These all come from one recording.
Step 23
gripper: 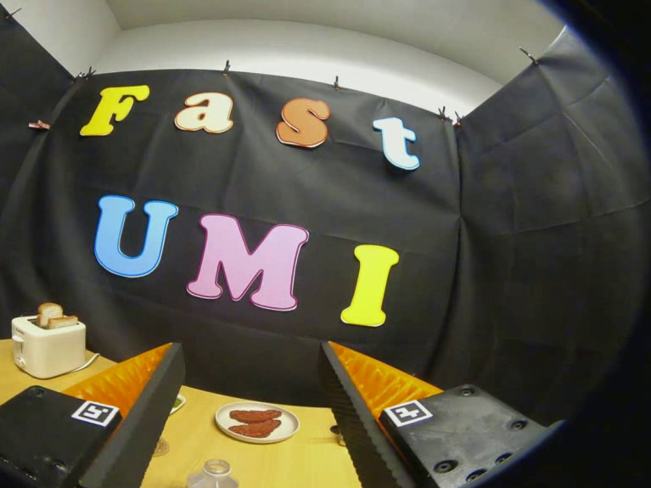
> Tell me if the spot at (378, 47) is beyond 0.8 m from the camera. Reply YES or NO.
YES
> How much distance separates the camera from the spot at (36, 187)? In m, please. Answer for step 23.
0.707
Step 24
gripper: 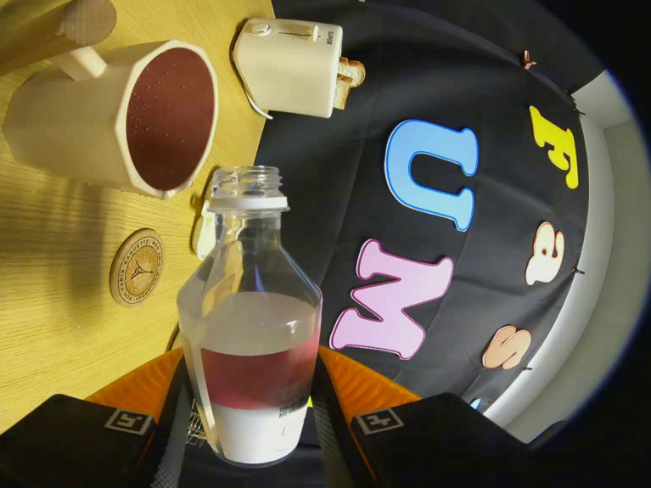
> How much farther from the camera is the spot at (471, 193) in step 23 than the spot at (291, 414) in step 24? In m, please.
0.846
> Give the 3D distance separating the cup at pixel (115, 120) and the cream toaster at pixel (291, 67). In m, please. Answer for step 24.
0.383
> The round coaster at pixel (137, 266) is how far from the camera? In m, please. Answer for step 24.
0.220
